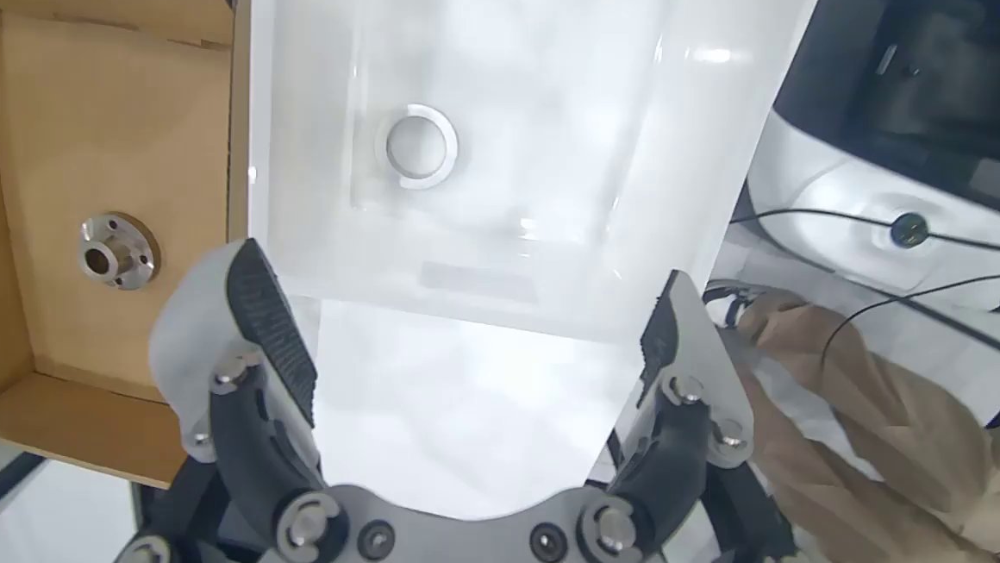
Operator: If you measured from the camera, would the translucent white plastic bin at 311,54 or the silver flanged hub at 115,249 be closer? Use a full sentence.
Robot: Out of the translucent white plastic bin at 311,54 and the silver flanged hub at 115,249, closest to the camera is the translucent white plastic bin.
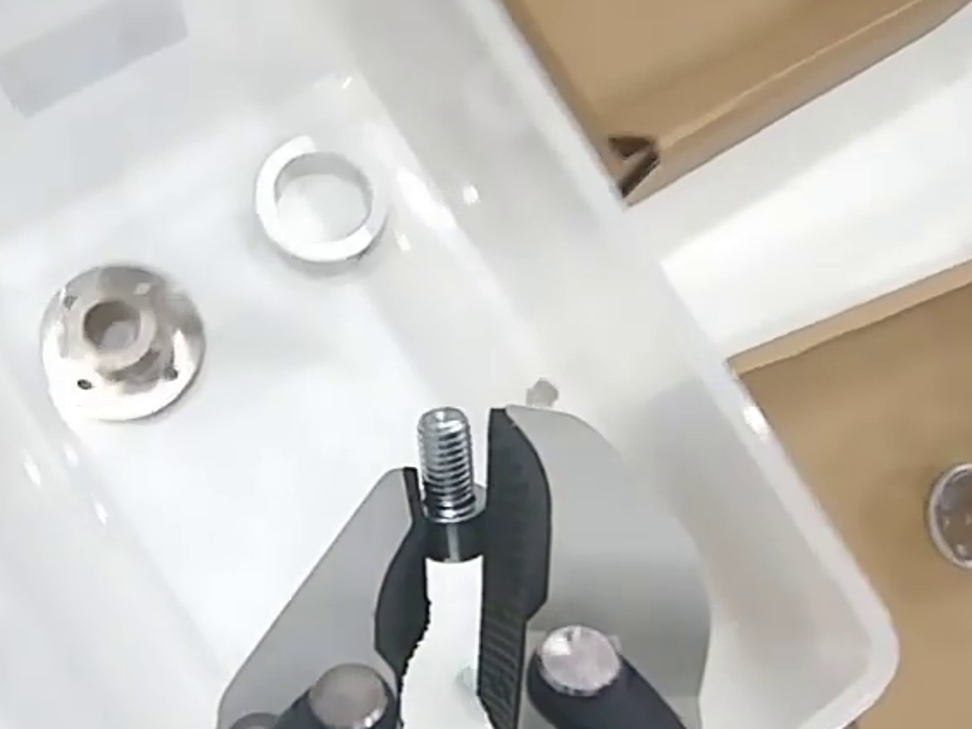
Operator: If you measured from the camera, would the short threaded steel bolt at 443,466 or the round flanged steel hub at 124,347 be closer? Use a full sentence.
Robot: Out of the short threaded steel bolt at 443,466 and the round flanged steel hub at 124,347, closest to the camera is the short threaded steel bolt.
